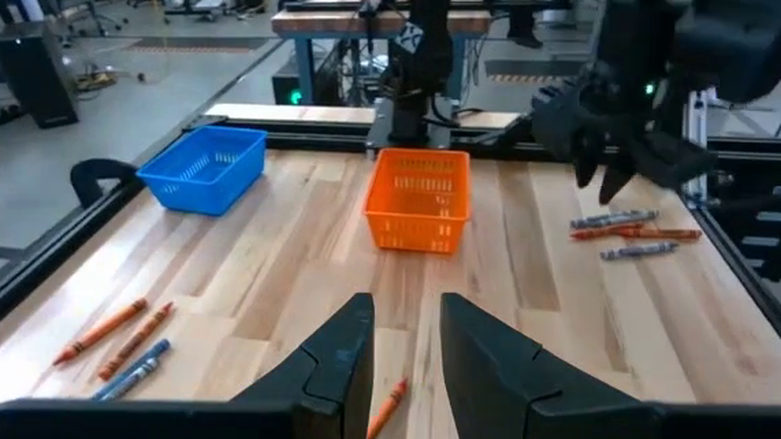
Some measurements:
Prompt: Left of the end effector or right of it, where's the orange crayon at <159, 316>?
Response: left

Prompt: How far ahead of the fingertips, along the gripper's axis, is the orange crayon at <159, 316> (centimeters)?
Response: approximately 27.6 centimetres

